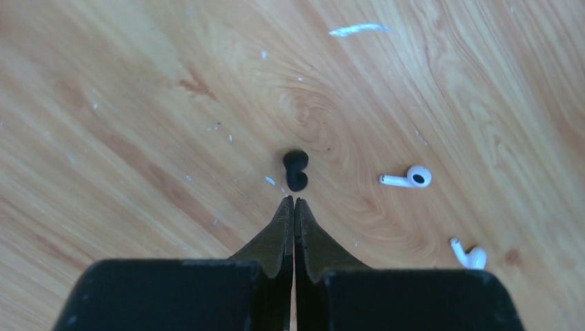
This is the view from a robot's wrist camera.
Roughly how far is point <105, 241> from point <545, 248> in the actual scene? No need to be exact. Answer: 33 cm
How much distance separates the camera from point <154, 121>? No need to be exact. Answer: 18 cm
Check: point <137, 187> nearer than 35 cm to camera? Write 1 for yes and 0 for no. Answer: 1
What's the depth to point <545, 248>? No need to be exact. Answer: 23 cm
How far is point <399, 233> from where the picture was taken? No need to be exact. Answer: 22 cm
For this image, determine the depth of point <105, 241>. No need to be exact. Answer: 21 cm
